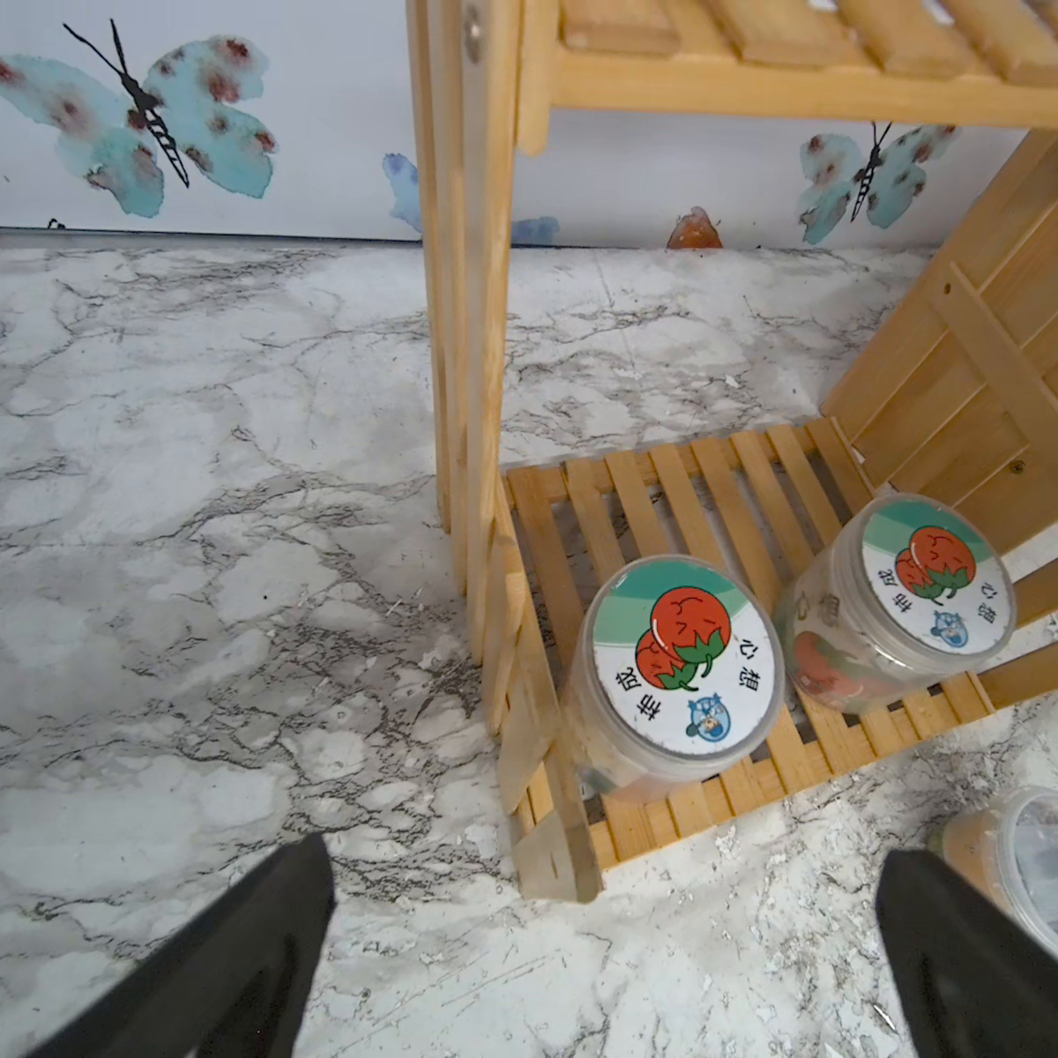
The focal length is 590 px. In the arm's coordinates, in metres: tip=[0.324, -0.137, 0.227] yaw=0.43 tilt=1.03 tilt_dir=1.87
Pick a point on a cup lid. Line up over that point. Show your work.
Cup lid: pixel (679, 629)
Spot straight below the gripper: (506, 911)
Offset right in the image ≈ 0.053 m
Offset up in the image ≈ 0.088 m
Image right, in the arm's axes = (cos(yaw), sin(yaw)) = (cos(0.43), sin(0.43)) = (0.909, 0.417)
Image up, in the arm's axes = (-sin(yaw), cos(yaw)) = (-0.417, 0.909)
Move = offset right · image right + offset up · image up = 0.053 · (0.909, 0.417) + 0.088 · (-0.417, 0.909) = (0.011, 0.102) m
Target = tip + move = (0.324, -0.137) + (0.011, 0.102) = (0.335, -0.035) m
Distance to move = √(0.011² + 0.102²) = 0.103 m
Lined up to begin with (within 0.02 m)? 0.103 ≥ 0.02, so no
